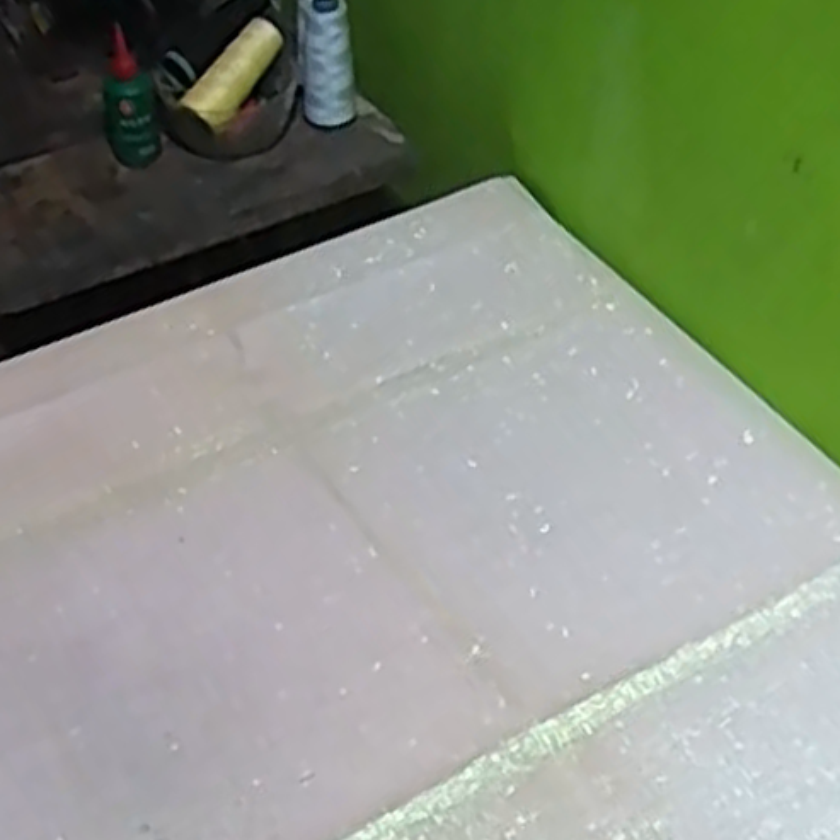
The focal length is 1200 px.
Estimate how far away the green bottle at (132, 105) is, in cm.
100.7
